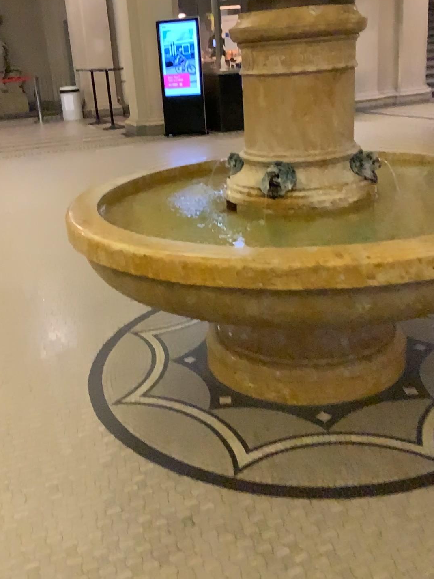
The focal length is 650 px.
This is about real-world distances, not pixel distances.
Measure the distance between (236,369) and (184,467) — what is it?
1.80 ft

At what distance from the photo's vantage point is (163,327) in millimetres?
3227

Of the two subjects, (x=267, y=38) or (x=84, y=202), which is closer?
(x=267, y=38)

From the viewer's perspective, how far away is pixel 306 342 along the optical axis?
267 cm

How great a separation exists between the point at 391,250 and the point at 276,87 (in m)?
0.90

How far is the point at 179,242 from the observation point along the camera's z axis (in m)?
2.09

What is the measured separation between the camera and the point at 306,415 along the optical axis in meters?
2.54

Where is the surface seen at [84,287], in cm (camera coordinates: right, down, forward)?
(-82, -1, 397)

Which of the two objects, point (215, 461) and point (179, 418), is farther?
point (179, 418)

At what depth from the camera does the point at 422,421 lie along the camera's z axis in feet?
8.03

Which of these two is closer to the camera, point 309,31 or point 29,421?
point 309,31

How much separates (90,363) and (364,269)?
137cm

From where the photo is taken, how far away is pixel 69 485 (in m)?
2.23

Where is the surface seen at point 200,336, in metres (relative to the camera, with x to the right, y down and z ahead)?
(-0.08, 0.23, 3.19)

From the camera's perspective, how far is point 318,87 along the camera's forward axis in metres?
2.40

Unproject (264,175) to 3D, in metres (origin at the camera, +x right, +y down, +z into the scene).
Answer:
(0.19, -0.45, 2.55)

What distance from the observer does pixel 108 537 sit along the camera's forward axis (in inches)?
78.3

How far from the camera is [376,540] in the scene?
6.31 ft

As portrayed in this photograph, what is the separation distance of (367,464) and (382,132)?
2.42 metres

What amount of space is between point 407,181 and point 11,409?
2.04m

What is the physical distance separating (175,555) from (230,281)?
0.80 meters
